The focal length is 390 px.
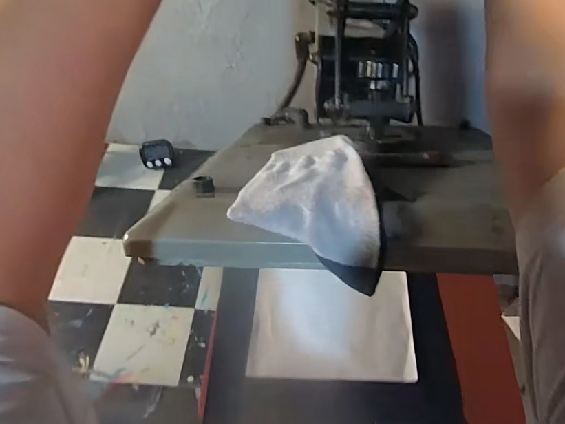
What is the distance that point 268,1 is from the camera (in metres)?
0.70

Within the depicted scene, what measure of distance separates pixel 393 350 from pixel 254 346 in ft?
0.59

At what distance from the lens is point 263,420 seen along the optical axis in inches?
18.42

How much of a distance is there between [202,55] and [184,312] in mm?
516

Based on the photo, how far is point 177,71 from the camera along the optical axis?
2.904 ft

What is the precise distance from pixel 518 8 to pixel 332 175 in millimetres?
169

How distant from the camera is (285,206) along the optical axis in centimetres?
27.3

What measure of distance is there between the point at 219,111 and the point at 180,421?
634 millimetres

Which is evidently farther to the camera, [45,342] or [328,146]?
[328,146]

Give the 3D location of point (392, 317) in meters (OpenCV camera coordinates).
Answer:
(0.149, 0.142, 0.516)

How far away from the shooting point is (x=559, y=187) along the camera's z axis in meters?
0.15

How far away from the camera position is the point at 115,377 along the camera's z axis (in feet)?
2.10

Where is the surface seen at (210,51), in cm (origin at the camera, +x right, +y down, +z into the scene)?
(-14.5, -32.8, 82.0)

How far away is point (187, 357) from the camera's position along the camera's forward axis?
2.176 feet

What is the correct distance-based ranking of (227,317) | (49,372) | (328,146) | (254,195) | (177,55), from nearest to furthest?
1. (49,372)
2. (254,195)
3. (328,146)
4. (227,317)
5. (177,55)

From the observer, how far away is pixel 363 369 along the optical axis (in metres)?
0.49

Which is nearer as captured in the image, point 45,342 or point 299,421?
point 45,342

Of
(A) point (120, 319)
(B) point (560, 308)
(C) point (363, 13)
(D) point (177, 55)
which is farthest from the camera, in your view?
(D) point (177, 55)

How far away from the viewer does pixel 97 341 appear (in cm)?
69.0

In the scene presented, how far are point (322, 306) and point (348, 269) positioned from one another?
28.8 centimetres

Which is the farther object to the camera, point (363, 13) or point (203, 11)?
point (203, 11)

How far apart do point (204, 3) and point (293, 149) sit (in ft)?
1.72

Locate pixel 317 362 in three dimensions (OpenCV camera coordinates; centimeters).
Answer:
(4.6, 19.2, 49.9)
